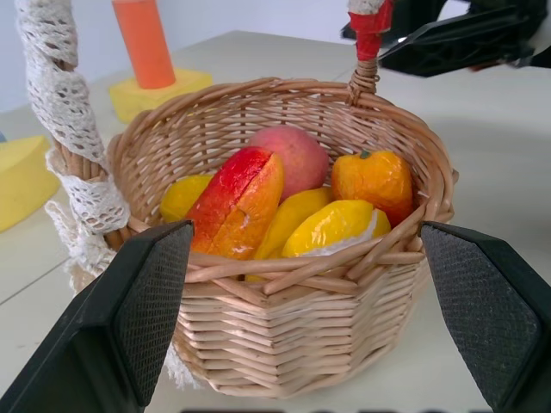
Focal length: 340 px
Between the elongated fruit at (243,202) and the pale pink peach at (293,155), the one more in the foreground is the elongated fruit.
